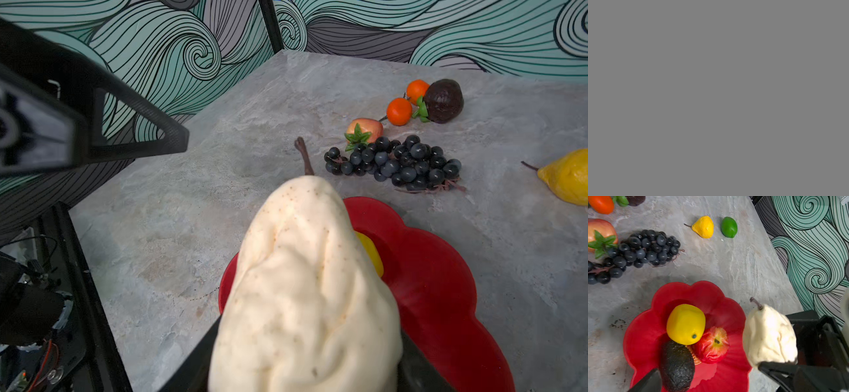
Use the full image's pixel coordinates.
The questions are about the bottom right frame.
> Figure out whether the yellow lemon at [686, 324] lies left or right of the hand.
left
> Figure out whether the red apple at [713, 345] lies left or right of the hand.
left
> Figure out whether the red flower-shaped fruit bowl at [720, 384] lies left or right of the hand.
left
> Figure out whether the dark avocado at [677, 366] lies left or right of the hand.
left
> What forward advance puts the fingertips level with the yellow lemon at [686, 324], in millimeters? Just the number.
134
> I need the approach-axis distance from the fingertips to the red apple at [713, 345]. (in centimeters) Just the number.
13.4
